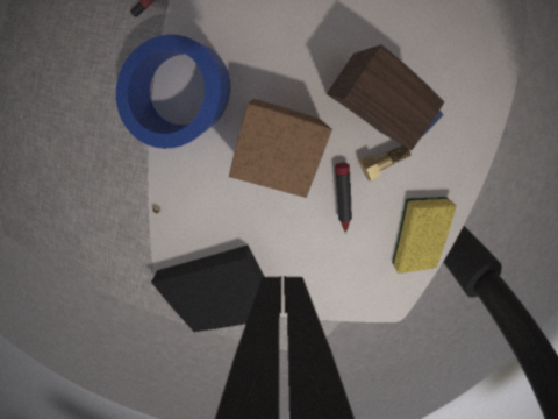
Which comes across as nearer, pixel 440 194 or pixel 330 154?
pixel 330 154

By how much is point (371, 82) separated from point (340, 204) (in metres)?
0.15

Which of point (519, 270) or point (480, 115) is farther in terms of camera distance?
point (519, 270)

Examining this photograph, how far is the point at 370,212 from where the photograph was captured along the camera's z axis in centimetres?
30.5

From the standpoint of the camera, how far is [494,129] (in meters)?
0.25

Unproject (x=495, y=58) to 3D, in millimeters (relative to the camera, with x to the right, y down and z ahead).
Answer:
(275, -192, 203)

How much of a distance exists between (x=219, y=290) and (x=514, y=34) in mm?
543

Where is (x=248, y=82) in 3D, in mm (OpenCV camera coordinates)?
(-31, -127, 233)

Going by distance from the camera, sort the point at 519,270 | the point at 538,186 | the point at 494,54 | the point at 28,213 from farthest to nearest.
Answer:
the point at 519,270 → the point at 538,186 → the point at 28,213 → the point at 494,54

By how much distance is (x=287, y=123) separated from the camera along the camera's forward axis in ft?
0.64

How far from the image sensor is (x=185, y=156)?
0.881 ft

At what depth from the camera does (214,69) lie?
0.18 m

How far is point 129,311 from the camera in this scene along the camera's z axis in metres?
1.40

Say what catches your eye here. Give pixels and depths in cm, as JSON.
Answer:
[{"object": "bolt", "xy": [383, 162], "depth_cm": 25.4}, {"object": "block", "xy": [386, 96], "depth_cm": 17.1}, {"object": "marker", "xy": [343, 194], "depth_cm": 27.5}, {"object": "sponge", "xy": [422, 233], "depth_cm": 29.1}, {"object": "box", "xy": [279, 148], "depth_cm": 20.5}]

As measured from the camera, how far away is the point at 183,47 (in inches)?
6.86

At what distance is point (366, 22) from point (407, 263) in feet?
0.98

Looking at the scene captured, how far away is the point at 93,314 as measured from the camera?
4.788 feet

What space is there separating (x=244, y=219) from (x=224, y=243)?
0.05 meters
